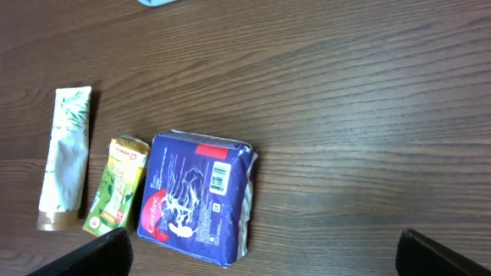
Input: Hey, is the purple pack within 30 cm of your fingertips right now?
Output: yep
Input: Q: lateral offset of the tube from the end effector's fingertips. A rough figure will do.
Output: 30 cm to the left
